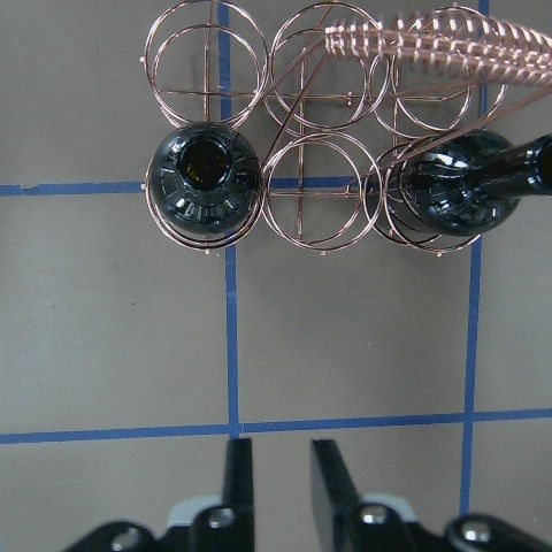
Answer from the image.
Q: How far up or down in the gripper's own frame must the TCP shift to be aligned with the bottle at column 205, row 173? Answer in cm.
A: 9.8cm up
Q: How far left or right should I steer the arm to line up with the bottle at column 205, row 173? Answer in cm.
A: 2.9cm left
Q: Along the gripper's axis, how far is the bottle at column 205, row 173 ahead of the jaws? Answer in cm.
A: 9.2cm
